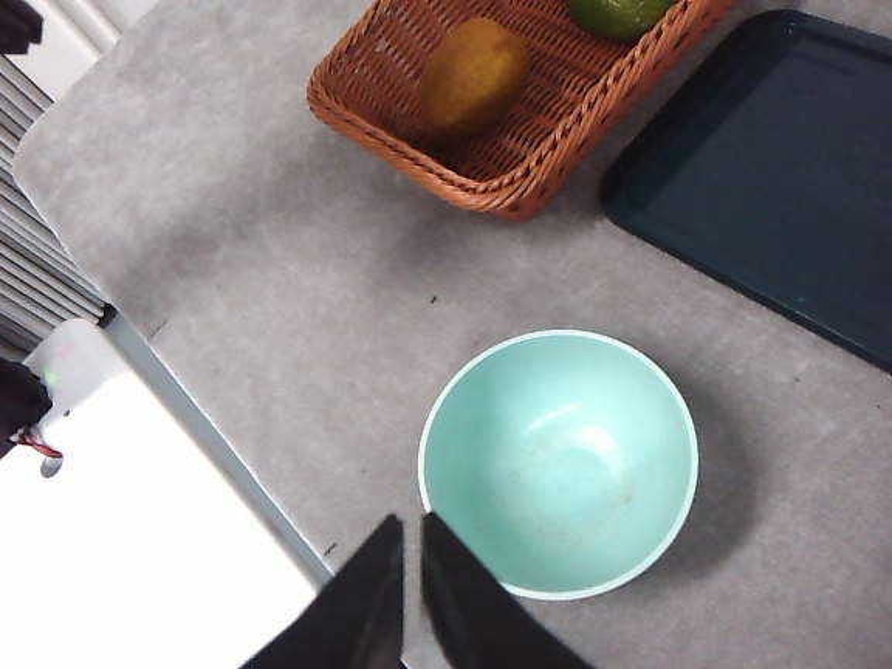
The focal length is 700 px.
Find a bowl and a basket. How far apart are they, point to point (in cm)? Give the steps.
Bowl: at (559, 452), depth ≈ 35.9 cm
Basket: at (522, 171), depth ≈ 36.0 cm
Gap in the image plane ≈ 14.7 cm
Depth gap = 36.0 - 35.9 = 0.1 cm
Distance = √(gap in the image plane² + depth gap²) = √(14.7² + 0.1²) = 14.7 cm
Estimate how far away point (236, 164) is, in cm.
55.2
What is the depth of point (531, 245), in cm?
41.7
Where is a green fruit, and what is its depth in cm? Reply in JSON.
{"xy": [632, 24], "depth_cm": 40.8}
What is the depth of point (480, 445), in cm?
35.9
